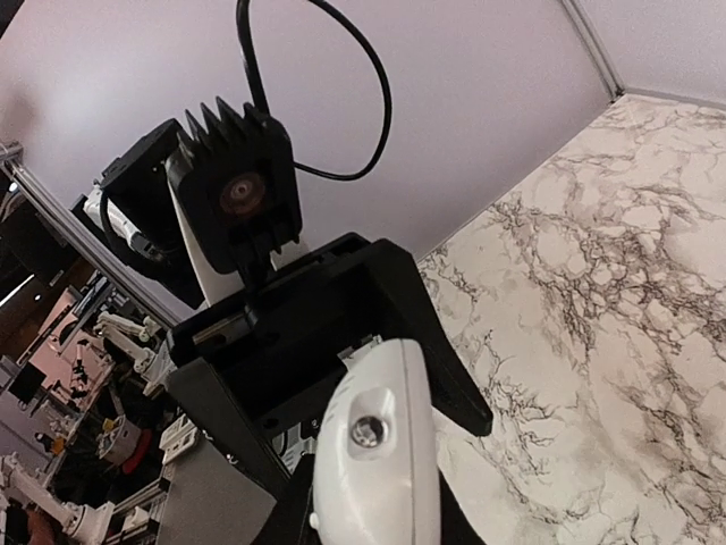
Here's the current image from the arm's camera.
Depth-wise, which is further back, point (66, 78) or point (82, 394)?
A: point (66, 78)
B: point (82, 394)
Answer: B: point (82, 394)
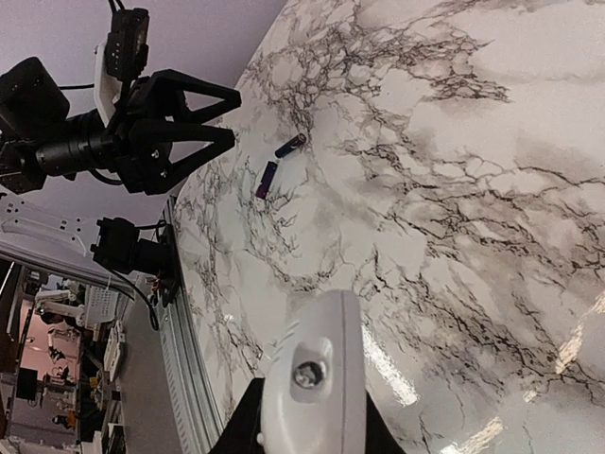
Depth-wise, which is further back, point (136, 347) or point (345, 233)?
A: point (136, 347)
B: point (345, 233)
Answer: A: point (136, 347)
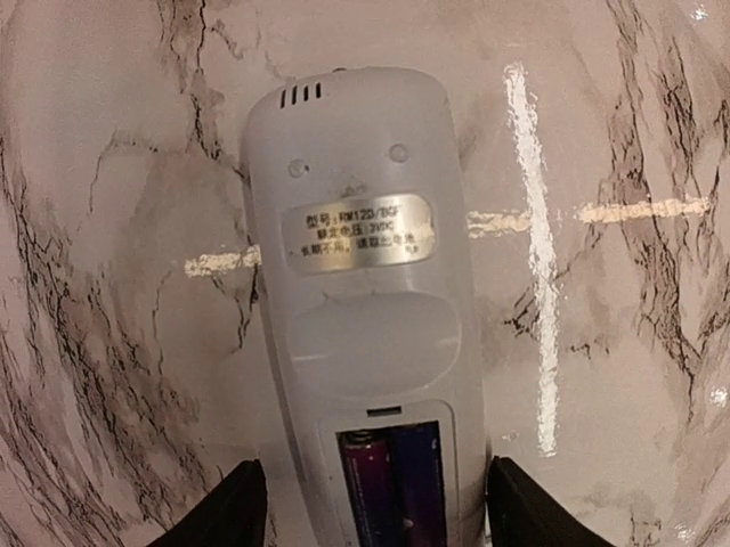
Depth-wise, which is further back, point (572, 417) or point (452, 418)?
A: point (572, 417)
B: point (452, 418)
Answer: A: point (572, 417)
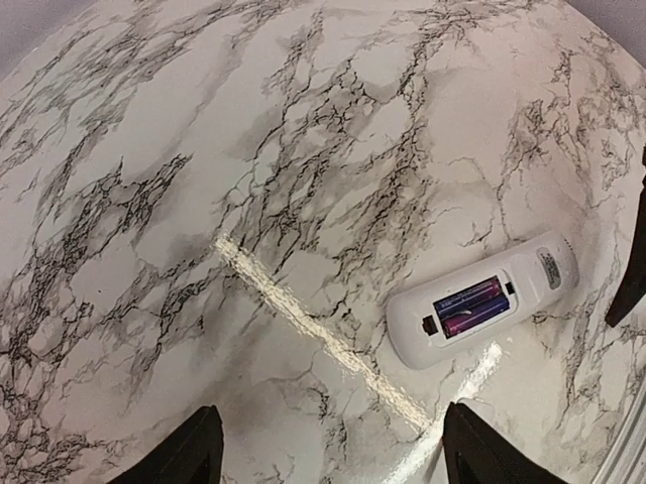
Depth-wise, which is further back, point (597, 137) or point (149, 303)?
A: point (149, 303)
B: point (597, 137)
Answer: B: point (597, 137)
